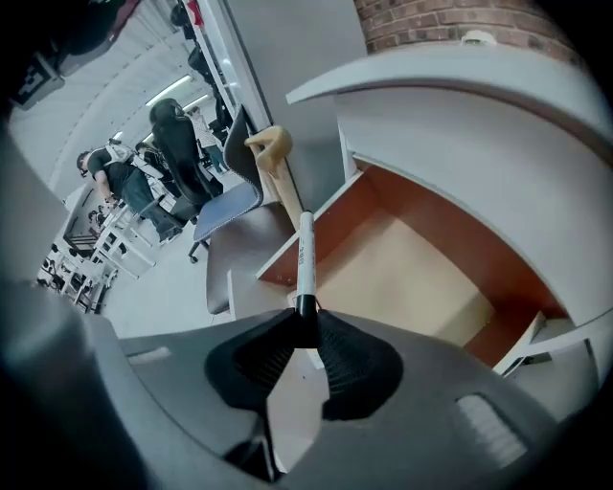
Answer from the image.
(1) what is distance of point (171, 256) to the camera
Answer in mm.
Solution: 1326 millimeters
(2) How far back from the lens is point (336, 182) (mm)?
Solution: 675 millimeters
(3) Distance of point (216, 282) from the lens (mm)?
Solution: 383 millimeters
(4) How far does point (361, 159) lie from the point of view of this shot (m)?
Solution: 0.170 meters
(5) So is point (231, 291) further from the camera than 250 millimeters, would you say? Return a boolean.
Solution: false
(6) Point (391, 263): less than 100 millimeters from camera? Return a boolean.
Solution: false
